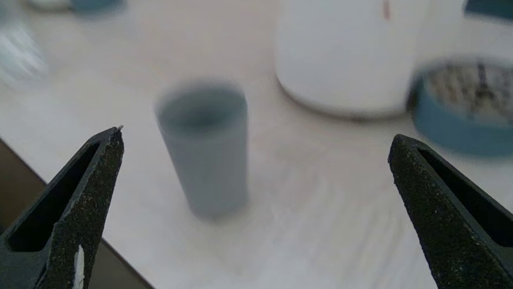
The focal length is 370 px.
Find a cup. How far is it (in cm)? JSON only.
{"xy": [202, 109], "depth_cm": 34.4}
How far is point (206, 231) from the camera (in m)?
0.355
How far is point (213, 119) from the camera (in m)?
0.350
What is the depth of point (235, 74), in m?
0.566
